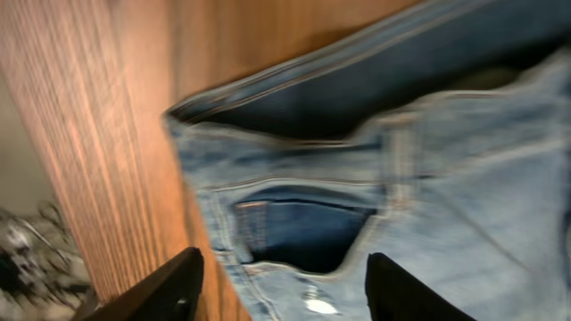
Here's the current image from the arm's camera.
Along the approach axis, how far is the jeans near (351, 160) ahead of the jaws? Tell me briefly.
0.050 m.
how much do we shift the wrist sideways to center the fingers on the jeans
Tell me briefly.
I'd say 0.031 m right.
